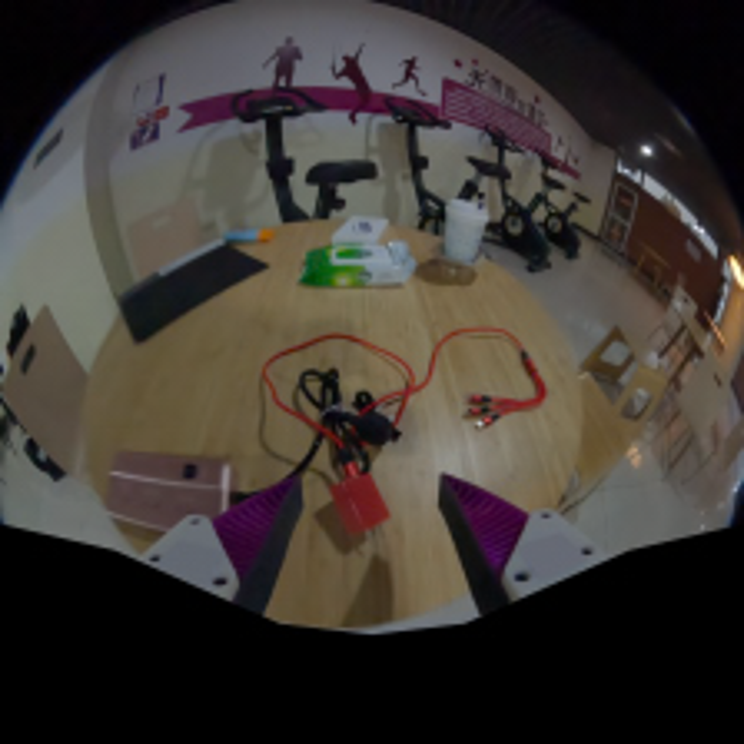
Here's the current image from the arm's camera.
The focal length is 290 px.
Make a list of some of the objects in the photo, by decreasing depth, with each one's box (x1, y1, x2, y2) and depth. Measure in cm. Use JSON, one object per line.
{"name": "exercise bike", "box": [531, 153, 591, 259], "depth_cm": 309.7}
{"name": "exercise bike", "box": [485, 126, 551, 272], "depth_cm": 255.8}
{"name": "wooden chair", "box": [581, 326, 634, 385], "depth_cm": 147.2}
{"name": "white box", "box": [332, 216, 389, 246], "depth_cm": 65.7}
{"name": "green wet wipes pack", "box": [299, 242, 415, 289], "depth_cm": 49.7}
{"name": "white plastic cup", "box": [445, 199, 488, 266], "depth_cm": 47.6}
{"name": "black mat", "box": [120, 246, 269, 342], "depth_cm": 45.5}
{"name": "red charging cable", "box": [262, 326, 548, 448], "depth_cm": 33.9}
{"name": "black cable", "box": [229, 369, 369, 505], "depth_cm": 33.7}
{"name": "pink power bank", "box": [106, 452, 232, 531], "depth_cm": 20.1}

